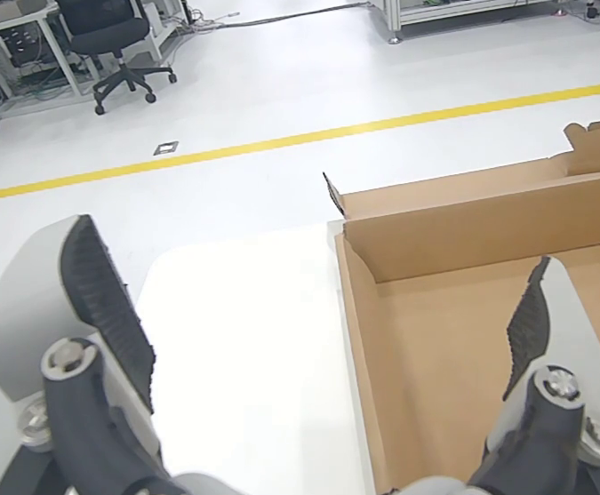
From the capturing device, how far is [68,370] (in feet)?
0.26

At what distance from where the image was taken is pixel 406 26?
3.03m

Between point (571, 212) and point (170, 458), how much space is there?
39.5 centimetres

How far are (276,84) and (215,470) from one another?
2680mm

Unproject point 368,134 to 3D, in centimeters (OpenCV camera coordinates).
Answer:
(33.3, -54.8, 204.0)

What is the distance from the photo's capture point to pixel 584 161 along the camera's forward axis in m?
0.50

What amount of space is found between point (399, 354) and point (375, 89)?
231.5cm

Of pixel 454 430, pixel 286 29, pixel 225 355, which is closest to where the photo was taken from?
pixel 454 430

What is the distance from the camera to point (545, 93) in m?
2.02

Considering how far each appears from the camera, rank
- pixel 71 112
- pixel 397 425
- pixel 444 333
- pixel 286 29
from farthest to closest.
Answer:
pixel 286 29, pixel 71 112, pixel 444 333, pixel 397 425

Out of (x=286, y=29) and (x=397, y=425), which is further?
(x=286, y=29)

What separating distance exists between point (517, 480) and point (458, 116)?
2176 mm

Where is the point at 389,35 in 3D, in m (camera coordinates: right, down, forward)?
(0.644, -1.525, 2.971)

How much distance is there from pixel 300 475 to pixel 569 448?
0.27 m

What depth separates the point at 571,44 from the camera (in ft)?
7.73

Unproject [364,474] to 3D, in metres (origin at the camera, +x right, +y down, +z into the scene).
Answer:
(0.045, 0.156, 0.290)

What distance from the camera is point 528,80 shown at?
214.8 centimetres

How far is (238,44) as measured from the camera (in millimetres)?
3481

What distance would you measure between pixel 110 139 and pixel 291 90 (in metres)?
1.14

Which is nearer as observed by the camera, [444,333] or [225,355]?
[444,333]

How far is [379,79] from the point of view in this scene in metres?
2.48

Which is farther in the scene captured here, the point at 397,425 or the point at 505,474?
the point at 397,425

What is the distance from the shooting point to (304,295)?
0.42 metres
